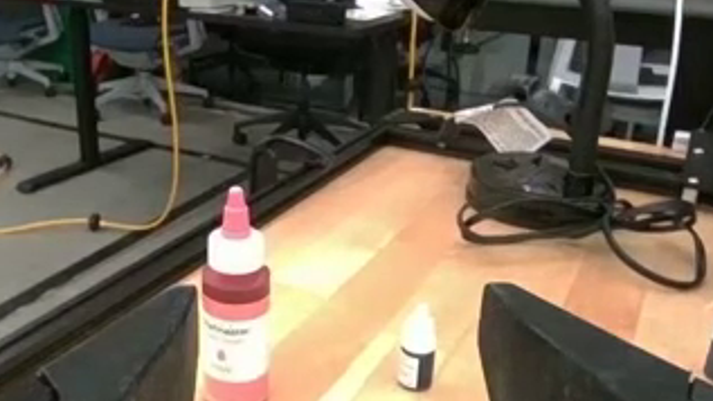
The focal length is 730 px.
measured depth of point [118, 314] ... 18.0 inches
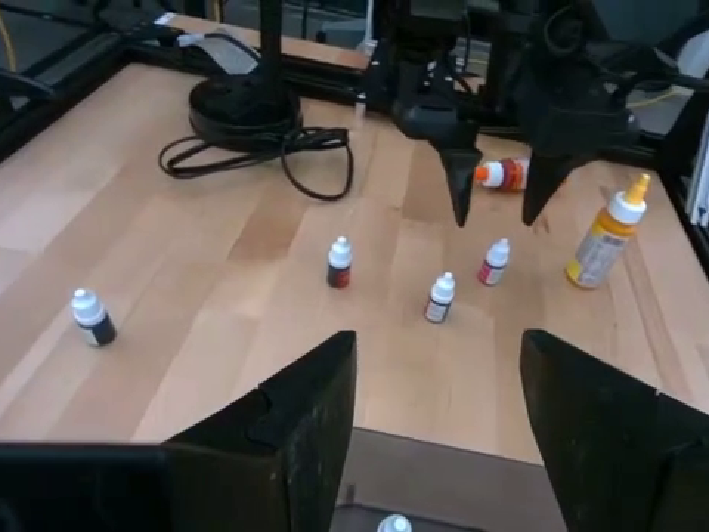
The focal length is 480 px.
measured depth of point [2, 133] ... 19.1 inches
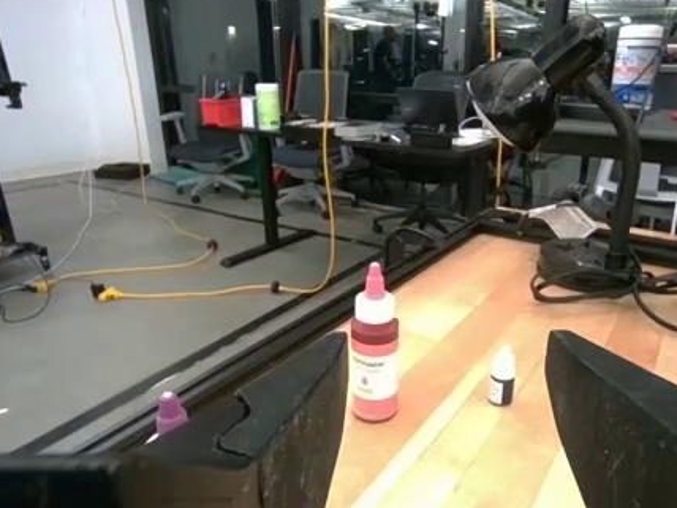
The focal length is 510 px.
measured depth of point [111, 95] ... 184.8 inches
